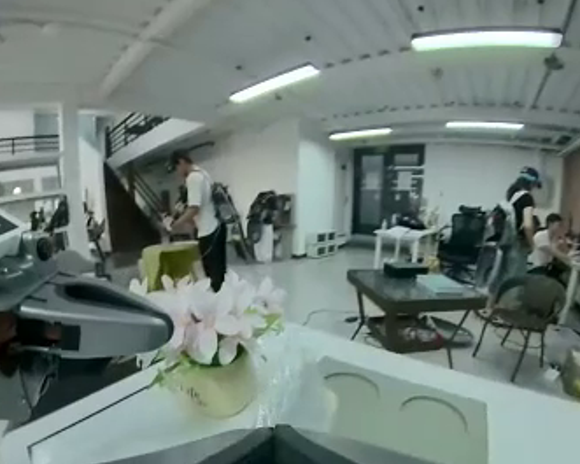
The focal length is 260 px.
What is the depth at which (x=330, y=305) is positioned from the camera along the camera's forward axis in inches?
110.16

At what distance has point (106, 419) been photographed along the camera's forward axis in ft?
0.843

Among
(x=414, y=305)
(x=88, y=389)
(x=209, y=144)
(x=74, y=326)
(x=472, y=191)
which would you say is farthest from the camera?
(x=209, y=144)

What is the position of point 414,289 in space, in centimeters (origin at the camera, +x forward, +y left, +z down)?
(131.8, -66.2, 28.2)

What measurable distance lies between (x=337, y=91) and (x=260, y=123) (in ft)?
6.099

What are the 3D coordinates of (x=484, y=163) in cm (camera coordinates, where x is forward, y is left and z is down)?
(498.9, -398.3, -158.2)

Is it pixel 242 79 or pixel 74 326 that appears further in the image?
pixel 242 79

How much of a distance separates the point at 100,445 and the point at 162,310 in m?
0.243

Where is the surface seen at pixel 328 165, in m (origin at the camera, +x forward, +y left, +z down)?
(5.696, -0.807, -1.413)

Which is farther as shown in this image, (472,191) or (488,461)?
(472,191)

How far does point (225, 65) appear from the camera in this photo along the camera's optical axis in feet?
10.570

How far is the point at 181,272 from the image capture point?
261.2cm

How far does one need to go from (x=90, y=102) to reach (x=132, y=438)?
4.155 m

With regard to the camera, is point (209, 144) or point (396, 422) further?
point (209, 144)

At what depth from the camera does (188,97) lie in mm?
4020

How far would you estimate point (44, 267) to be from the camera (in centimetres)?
15.5

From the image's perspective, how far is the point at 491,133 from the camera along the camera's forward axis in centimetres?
467.8

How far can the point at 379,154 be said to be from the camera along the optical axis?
5961 mm

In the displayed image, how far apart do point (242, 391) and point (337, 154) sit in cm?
597.5

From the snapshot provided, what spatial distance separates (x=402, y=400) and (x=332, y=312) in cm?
243.9

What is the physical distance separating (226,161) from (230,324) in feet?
19.741

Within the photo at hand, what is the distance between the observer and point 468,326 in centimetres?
224.6

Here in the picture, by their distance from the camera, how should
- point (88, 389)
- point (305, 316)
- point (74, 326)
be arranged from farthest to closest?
point (305, 316) → point (88, 389) → point (74, 326)
